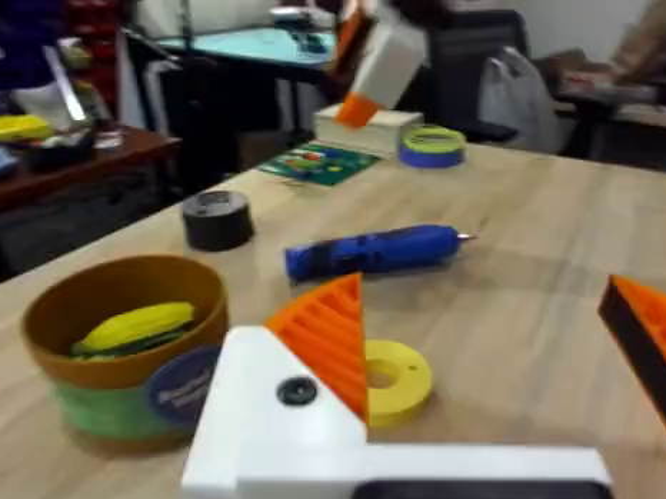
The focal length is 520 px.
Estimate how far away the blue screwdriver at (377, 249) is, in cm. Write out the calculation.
Actual size ≈ 4.7 cm
Edges: (375, 232), (381, 273)
Apparent size = √((381 - 375)² + (273 - 232)²) = 41 px
Distance = focal length × actual size / apparent size = 520 × 4.7 / 41 = 59.6 cm
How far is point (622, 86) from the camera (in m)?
1.801
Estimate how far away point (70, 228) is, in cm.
280.3
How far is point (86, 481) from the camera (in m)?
0.361
